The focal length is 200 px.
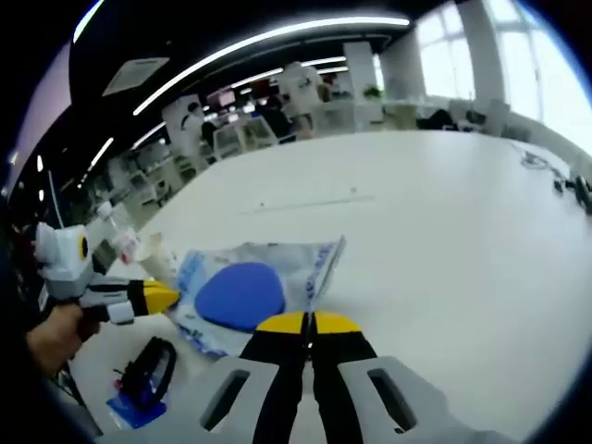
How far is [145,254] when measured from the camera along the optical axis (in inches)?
9.29

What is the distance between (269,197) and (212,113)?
3.382 metres

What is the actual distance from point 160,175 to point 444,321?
4.389m

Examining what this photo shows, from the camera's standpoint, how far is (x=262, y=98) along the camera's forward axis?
260.5 centimetres

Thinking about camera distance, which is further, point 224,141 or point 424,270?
point 224,141

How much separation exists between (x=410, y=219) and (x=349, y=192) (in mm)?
141

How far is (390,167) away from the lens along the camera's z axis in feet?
1.459

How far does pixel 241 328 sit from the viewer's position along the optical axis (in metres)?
0.144

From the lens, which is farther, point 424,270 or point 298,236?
point 298,236

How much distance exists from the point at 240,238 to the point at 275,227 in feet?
0.214

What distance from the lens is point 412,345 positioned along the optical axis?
0.451ft

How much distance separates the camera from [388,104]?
96.36 inches

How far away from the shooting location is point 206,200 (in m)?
0.543

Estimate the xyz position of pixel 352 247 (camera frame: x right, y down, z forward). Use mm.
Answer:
(65, 30, 261)

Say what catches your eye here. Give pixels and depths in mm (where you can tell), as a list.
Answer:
- packet (312, 263): 166 mm
- blue card (137, 413)

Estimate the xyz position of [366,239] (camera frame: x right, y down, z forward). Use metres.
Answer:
(0.087, 0.020, 0.268)

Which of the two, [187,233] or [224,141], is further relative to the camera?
[224,141]

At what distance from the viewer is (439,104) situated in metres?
2.425
